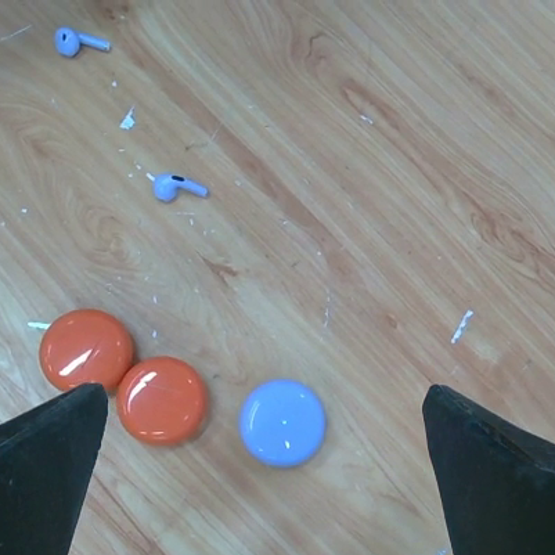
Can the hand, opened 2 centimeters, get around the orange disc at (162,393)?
No
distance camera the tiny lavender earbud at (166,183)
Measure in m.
0.328 meters
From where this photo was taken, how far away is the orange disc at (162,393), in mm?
293 millimeters
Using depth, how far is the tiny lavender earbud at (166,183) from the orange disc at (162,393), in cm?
12.9 centimeters
